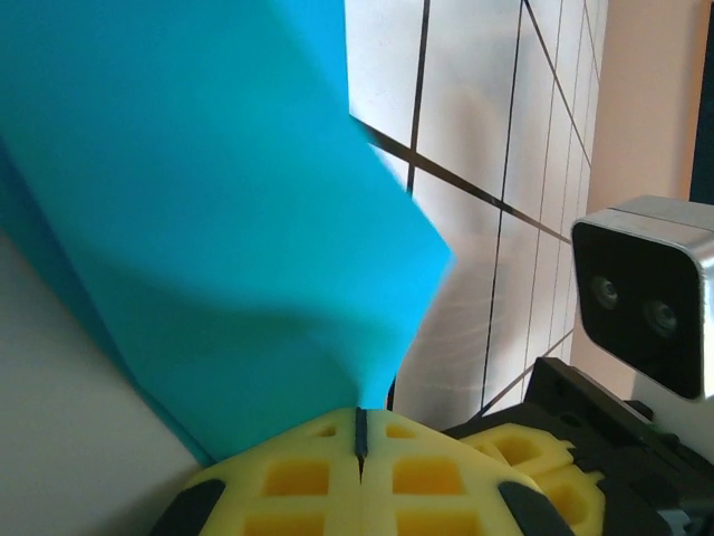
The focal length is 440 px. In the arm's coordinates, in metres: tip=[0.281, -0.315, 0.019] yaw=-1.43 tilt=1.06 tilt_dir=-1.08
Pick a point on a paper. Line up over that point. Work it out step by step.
Paper: at (202, 202)
Where the gripper would land: (321, 419)
Offset right in the picture ≈ -0.033 m
Offset up in the picture ≈ 0.048 m
Picture right, in the arm's axes = (cos(yaw), sin(yaw)) = (cos(-1.43), sin(-1.43)) = (0.140, -0.990)
Picture up, in the arm's axes = (-sin(yaw), cos(yaw)) = (0.990, 0.140)
Move = offset right × picture right + offset up × picture up = -0.033 × (0.140, -0.990) + 0.048 × (0.990, 0.140) = (0.043, 0.039) m
Goal = tip + move = (0.281, -0.315) + (0.043, 0.039) = (0.324, -0.276) m
Distance to move = √(0.043² + 0.039²) = 0.058 m
Lined up already (within 0.02 m)? 0.058 ≥ 0.02, so no
